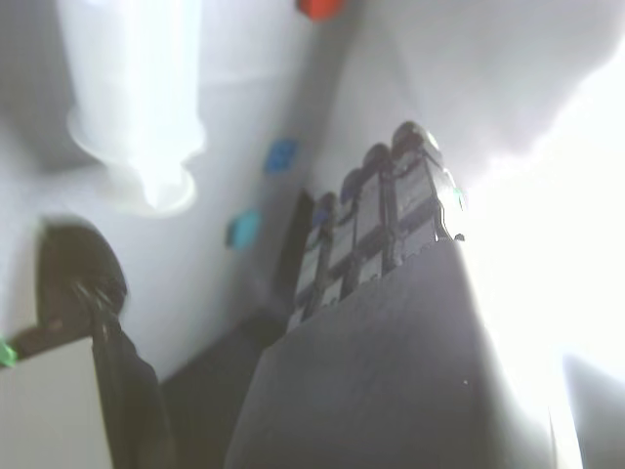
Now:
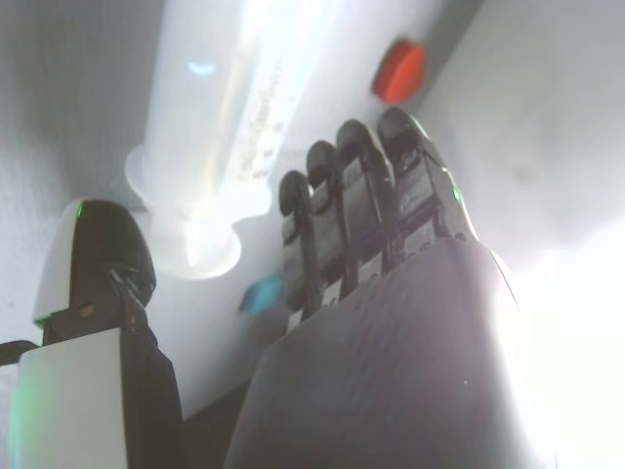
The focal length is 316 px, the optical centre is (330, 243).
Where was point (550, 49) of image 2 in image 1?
out of view
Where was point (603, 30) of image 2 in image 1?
out of view
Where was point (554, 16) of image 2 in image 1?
out of view
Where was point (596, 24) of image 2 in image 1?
out of view
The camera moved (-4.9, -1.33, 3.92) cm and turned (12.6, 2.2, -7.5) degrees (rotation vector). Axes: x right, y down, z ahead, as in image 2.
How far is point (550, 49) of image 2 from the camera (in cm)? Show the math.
Same point in image 1: out of view, so can't triangulate
Depth by eye ≈ 32.7 cm
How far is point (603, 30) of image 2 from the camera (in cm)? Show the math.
Same point in image 1: out of view, so can't triangulate
Depth by eye ≈ 29.9 cm
